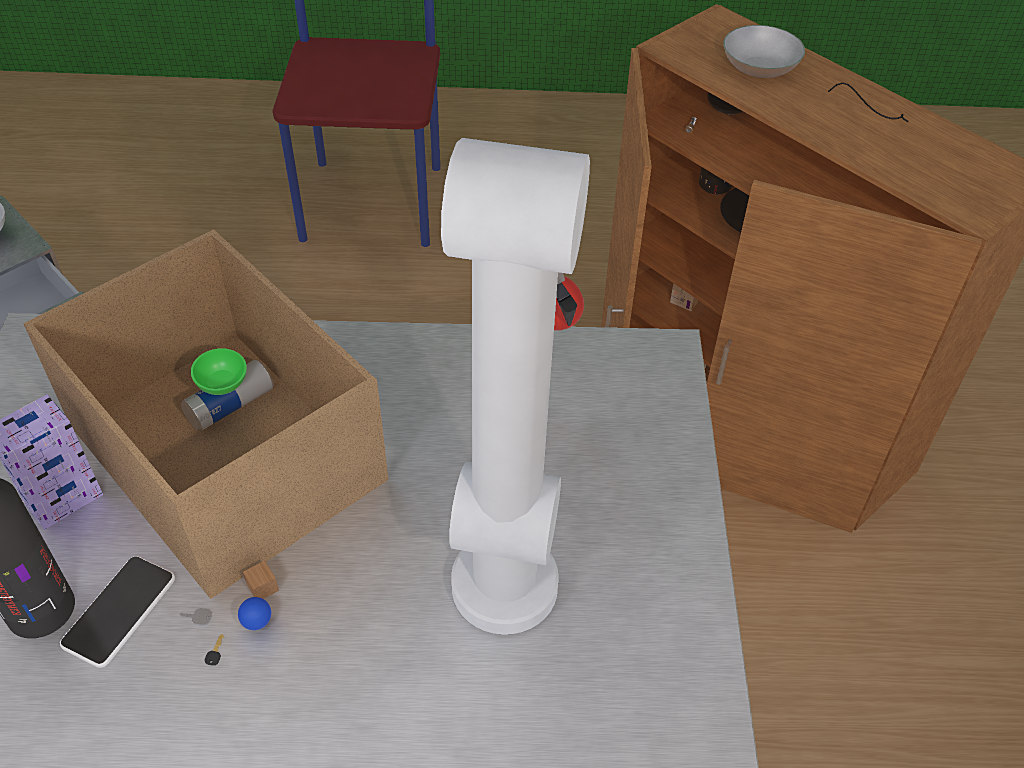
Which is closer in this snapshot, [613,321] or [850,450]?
[850,450]

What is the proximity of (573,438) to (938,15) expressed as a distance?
2.728 m

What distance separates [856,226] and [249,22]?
2.507 metres

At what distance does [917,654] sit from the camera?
7.974 ft

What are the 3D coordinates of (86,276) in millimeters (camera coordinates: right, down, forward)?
(-1267, -320, 3209)

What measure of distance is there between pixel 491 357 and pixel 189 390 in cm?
76.7

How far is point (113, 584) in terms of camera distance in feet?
4.744

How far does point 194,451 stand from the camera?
5.262 ft

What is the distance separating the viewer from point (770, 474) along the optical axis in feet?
8.565

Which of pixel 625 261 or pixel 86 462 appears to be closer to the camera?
pixel 86 462

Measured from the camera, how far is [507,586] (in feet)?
4.525

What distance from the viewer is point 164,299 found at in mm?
1609

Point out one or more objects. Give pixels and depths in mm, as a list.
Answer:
- box (46, 461): 1440 mm
- bowl (219, 371): 1632 mm

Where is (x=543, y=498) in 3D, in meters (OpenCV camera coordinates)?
(0.037, 0.136, 1.278)

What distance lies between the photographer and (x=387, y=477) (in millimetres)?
1573

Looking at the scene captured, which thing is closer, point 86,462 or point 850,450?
point 86,462

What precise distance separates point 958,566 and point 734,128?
1.174 m

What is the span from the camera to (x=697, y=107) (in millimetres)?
2535
